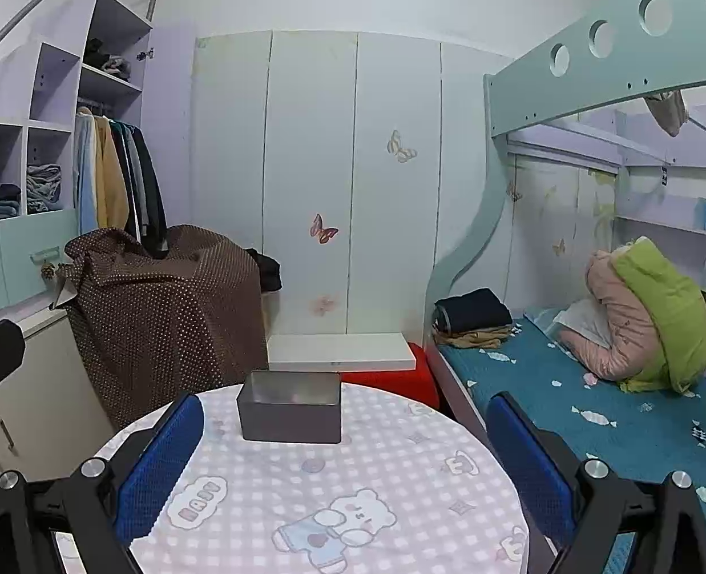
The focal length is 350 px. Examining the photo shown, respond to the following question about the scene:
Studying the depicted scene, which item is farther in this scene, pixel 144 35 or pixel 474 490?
pixel 144 35

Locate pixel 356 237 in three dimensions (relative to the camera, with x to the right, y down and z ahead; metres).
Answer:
(0.018, -0.222, 1.567)

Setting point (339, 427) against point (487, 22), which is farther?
point (487, 22)

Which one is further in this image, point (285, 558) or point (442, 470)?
point (442, 470)

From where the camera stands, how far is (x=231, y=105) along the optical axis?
4.503 ft

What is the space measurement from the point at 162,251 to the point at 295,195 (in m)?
0.63

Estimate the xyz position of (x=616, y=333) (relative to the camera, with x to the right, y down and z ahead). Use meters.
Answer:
(0.987, 0.167, 1.043)

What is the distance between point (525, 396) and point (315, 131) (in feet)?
4.39

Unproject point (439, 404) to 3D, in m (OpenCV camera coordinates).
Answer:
(0.375, 0.502, 1.425)

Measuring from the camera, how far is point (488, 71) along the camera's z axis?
1393 millimetres

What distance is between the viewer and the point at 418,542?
28.8cm

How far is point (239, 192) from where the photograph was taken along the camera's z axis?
4.847ft

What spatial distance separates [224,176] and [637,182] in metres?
2.16

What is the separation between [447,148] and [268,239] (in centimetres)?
91.1

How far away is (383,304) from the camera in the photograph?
5.410 ft

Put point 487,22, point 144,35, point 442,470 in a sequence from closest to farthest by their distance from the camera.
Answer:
point 442,470, point 144,35, point 487,22

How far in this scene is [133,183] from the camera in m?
1.15

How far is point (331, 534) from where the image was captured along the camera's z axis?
0.30m

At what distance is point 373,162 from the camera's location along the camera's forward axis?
1488 mm

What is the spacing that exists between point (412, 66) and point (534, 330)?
137.2cm

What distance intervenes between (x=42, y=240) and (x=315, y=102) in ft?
3.97

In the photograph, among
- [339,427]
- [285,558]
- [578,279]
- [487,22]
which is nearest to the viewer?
[285,558]

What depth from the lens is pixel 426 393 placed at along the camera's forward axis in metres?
1.38
